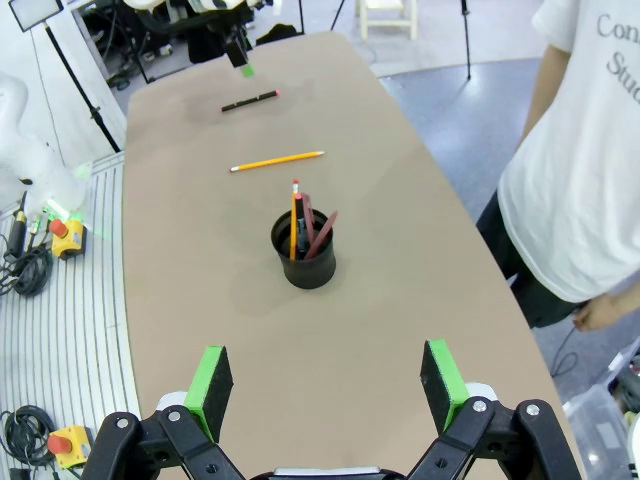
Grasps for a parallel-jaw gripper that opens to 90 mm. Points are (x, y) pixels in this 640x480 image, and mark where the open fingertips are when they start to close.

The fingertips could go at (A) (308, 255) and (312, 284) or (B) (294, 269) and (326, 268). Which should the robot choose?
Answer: A

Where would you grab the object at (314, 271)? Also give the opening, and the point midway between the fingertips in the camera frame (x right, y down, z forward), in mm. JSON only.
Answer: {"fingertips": [[282, 275], [338, 254]], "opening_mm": 82, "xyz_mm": [-13, 23, 496]}

